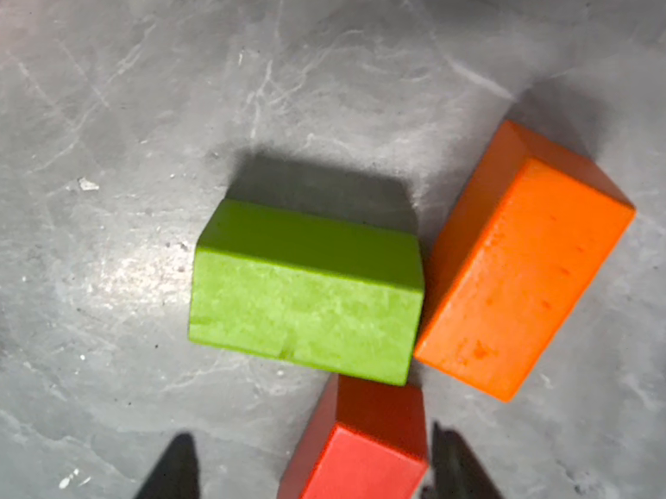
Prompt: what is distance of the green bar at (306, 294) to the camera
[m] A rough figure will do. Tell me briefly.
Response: In camera coordinates, the green bar at (306, 294) has a depth of 0.16 m.

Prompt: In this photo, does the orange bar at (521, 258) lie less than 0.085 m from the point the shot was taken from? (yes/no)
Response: No

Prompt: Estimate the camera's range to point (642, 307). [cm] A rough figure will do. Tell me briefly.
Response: Point (642, 307) appears at a camera distance of 19 cm.

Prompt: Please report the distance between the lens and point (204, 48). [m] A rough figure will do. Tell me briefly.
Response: From the viewpoint of this photo, point (204, 48) is 0.16 m away.

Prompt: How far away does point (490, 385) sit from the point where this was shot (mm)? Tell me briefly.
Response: Along the camera's viewing axis, point (490, 385) is 168 mm out.

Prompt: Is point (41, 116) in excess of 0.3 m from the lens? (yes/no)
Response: No

